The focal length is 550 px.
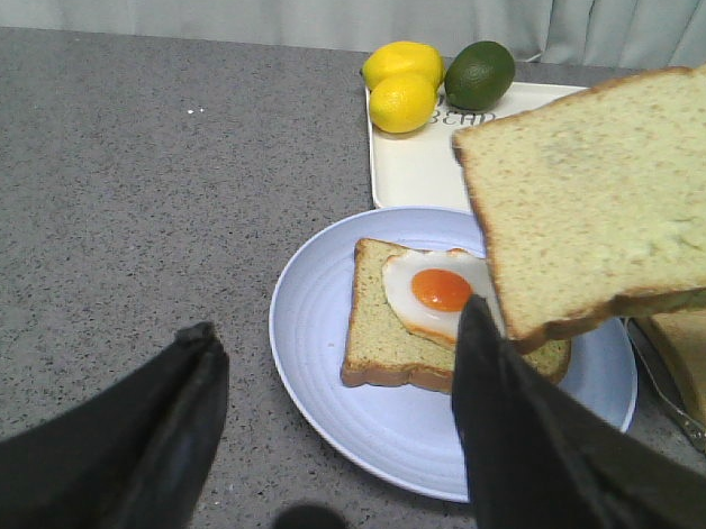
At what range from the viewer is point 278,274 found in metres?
0.404

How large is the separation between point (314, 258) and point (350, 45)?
422 millimetres

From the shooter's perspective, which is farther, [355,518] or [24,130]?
[24,130]

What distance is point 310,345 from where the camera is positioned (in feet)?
1.152

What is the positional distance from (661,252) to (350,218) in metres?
0.228

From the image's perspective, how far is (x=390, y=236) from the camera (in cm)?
42.1

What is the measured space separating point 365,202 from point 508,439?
1.281 ft

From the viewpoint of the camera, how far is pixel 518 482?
3.55 inches

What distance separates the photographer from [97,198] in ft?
1.476

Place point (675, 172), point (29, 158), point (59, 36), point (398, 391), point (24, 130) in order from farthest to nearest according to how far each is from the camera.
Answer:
point (59, 36) > point (24, 130) > point (29, 158) > point (398, 391) > point (675, 172)

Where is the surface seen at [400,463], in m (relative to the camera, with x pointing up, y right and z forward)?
(-0.107, 0.026, 0.304)

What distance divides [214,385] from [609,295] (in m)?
0.167

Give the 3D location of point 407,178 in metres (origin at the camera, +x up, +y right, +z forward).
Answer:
(0.080, 0.050, 0.507)

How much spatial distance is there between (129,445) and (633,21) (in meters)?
0.803

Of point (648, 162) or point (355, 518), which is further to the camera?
point (355, 518)

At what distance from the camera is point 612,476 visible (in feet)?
0.229

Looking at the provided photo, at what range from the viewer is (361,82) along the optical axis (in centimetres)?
64.0

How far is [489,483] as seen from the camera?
0.102 meters

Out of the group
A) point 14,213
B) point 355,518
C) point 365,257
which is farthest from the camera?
point 14,213

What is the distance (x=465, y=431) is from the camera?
116 mm

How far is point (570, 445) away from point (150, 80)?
0.625 meters

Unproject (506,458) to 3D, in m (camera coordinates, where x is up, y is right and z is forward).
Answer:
(-0.033, 0.026, 0.095)

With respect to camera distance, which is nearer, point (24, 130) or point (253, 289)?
point (253, 289)
